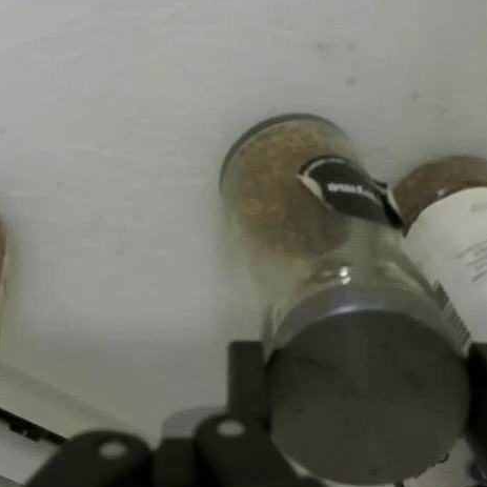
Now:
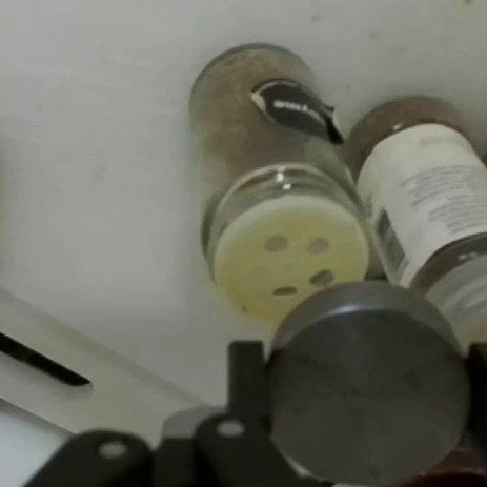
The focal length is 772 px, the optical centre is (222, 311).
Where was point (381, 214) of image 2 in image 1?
[436, 287]
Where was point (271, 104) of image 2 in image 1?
[326, 188]
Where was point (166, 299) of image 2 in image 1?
[193, 373]
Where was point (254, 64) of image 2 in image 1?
[293, 138]
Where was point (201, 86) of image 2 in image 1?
[235, 161]
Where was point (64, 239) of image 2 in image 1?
[85, 318]
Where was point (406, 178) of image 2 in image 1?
[462, 249]
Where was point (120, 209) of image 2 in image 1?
[145, 285]
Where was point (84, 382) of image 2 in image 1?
hidden
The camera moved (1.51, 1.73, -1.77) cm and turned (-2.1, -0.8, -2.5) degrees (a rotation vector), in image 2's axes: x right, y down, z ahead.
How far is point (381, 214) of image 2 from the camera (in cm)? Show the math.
Same point in image 1: (436, 287)
Lens distortion: small
With the camera's turn undone = (436, 287) rotated by (2.1, 0.8, 2.5) degrees = (449, 268)
Shift in x = 449 - 381 = 68 px
Pixels from centre = 449 - 222 = 227 px
Depth = (focal length * move right - pixels from centre * move ahead) / shift = (772 * 1.51 - 227 * (-1.77)) / 68 = (1165.72 - (-401.79)) / 68 = 1567.51 / 68 = 23.1 cm
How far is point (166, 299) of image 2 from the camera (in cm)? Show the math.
Same point in image 1: (193, 373)
Lens distortion: small
With the camera's turn undone = (193, 373) rotated by (2.1, 0.8, 2.5) degrees = (202, 343)
Shift in y = 343 - 299 = 44 px
Pixels from centre = 343 - 311 = 32 px
Depth = (focal length * move down - pixels from centre * move ahead) / shift = (772 * 1.73 - 32 * (-1.77)) / 44 = (1335.56 - (-56.64)) / 44 = 1392.2 / 44 = 31.6 cm
